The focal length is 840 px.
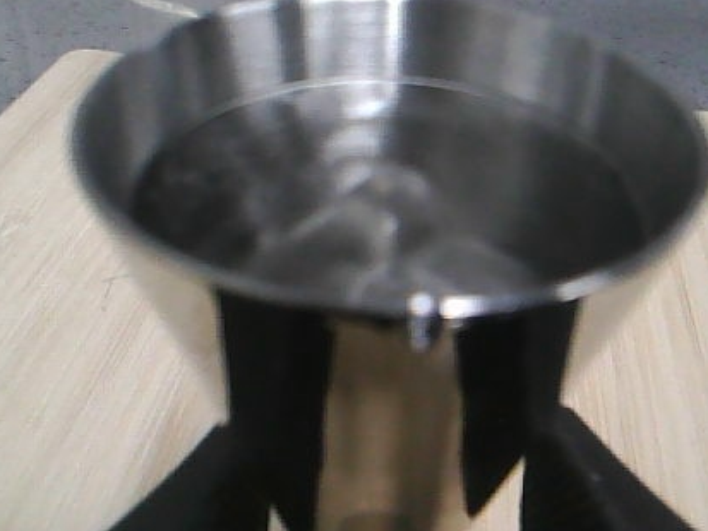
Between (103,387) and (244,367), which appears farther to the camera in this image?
(103,387)

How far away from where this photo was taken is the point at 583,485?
90 mm

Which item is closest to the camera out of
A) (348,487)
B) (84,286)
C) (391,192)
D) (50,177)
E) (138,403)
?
(348,487)

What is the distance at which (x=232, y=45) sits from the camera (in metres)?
0.08

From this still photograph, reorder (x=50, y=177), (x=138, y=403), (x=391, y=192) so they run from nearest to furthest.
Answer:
(x=391, y=192) < (x=138, y=403) < (x=50, y=177)

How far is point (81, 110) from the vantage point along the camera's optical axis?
0.07 metres

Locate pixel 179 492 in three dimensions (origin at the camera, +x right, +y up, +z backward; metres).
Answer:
(-0.018, -0.023, -0.089)

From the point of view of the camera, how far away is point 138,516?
0.09m

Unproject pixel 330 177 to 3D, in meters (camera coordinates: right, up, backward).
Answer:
(-0.003, 0.010, -0.093)

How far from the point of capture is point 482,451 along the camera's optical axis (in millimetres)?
71

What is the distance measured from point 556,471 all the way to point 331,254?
0.118ft

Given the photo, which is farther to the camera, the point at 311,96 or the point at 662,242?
the point at 311,96

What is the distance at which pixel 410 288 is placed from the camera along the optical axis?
0.09m

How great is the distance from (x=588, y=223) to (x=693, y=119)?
1.9cm

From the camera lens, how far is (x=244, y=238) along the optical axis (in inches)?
3.55

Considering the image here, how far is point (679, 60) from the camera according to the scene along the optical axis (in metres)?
0.39

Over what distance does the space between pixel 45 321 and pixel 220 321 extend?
171 millimetres

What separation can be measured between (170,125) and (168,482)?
0.04 meters

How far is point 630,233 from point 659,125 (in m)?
0.01

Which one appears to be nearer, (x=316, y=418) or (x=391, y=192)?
(x=316, y=418)

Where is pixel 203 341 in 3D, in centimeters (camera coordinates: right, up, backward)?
(-1.1, -0.5, -6.1)

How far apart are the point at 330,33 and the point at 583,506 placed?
5.5 centimetres

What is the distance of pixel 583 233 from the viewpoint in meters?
0.09
